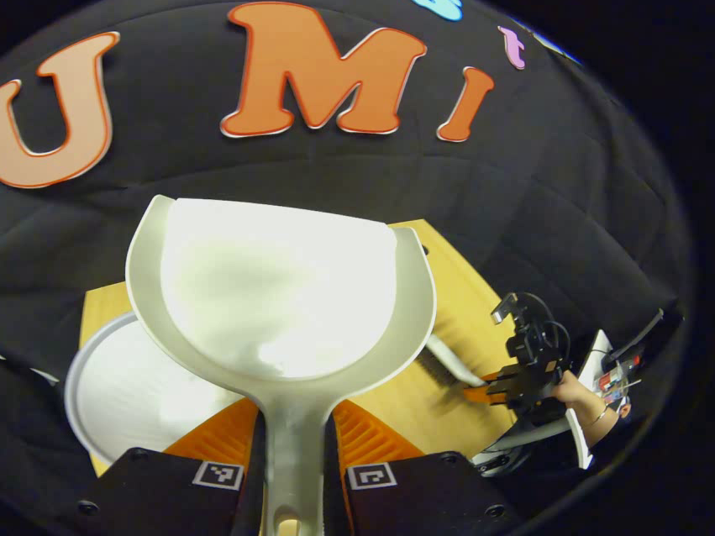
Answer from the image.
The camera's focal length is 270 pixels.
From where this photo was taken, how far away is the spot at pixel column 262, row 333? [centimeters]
It's roughly 14.8 cm from the lens.

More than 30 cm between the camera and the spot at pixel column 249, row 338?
no

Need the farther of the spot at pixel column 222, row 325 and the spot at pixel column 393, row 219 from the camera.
It's the spot at pixel column 393, row 219.

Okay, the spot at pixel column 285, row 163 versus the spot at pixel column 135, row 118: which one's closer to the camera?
The spot at pixel column 135, row 118 is nearer the lens.

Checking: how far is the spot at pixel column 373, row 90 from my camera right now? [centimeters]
38.4 cm.

